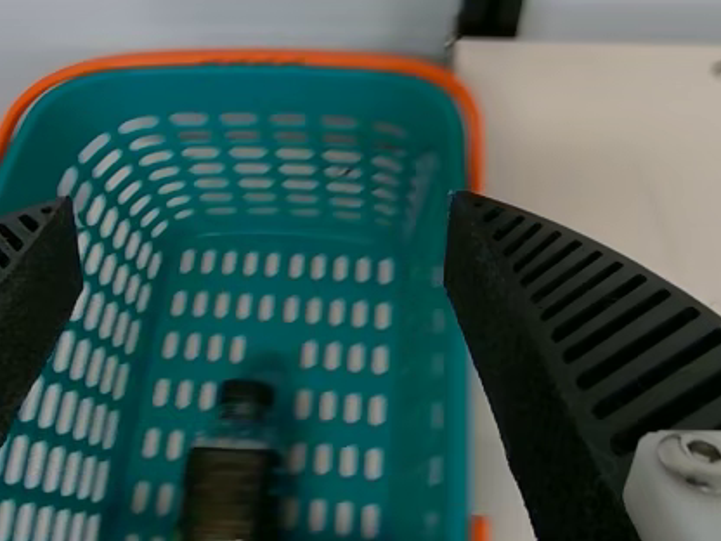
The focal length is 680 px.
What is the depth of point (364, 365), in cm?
50.8
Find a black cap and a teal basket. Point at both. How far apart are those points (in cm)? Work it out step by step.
Black cap: pixel (253, 391), depth ≈ 45.5 cm
Teal basket: pixel (260, 203), depth ≈ 53.9 cm
Offset across the image ≈ 12.7 cm
Depth offset = 53.9 − 45.5 = 8.4 cm
Total distance = √(offset across the image² + depth offset²) = √(12.7² + 8.4²) = 15.2 cm
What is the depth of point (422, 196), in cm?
43.8
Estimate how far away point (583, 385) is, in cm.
8.6
